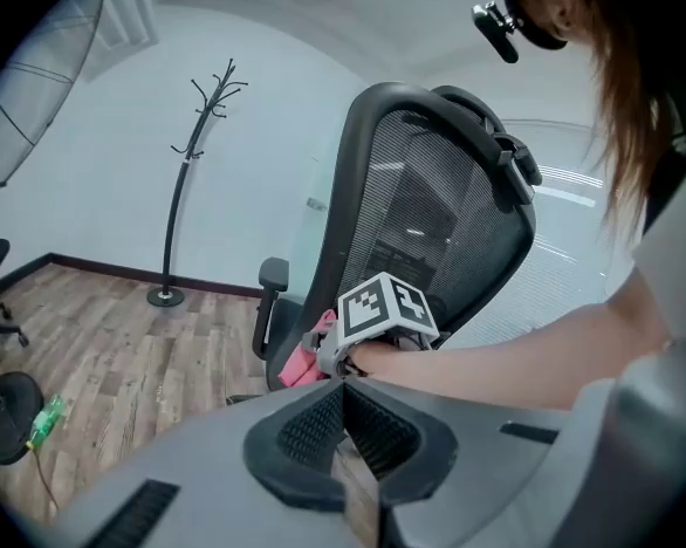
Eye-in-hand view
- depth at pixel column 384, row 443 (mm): 63
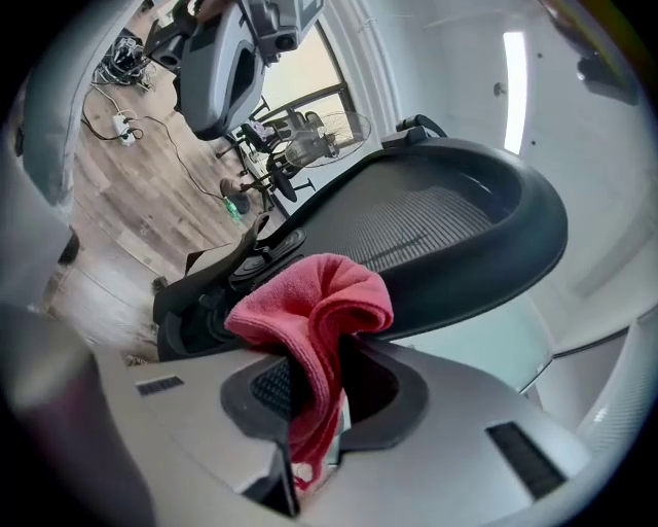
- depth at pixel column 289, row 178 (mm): 2096
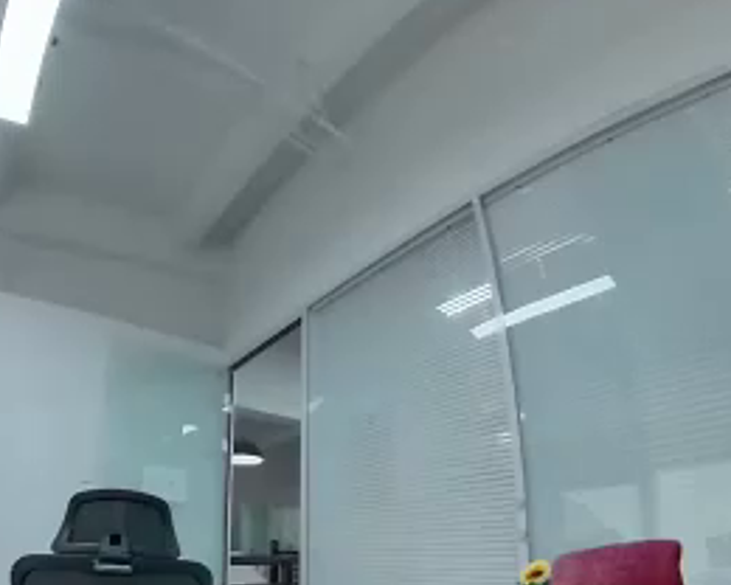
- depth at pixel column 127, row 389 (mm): 2351
